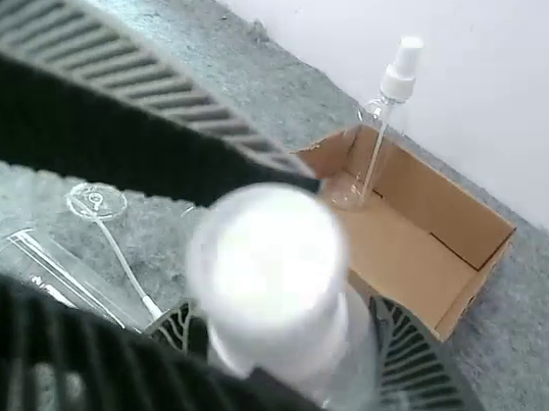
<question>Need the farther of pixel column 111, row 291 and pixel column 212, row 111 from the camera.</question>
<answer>Pixel column 111, row 291.</answer>
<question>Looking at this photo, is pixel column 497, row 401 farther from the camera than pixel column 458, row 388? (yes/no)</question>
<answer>Yes.</answer>
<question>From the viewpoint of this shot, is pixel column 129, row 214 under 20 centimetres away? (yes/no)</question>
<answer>No.</answer>
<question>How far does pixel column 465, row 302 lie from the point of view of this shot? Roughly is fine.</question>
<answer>30 centimetres.</answer>
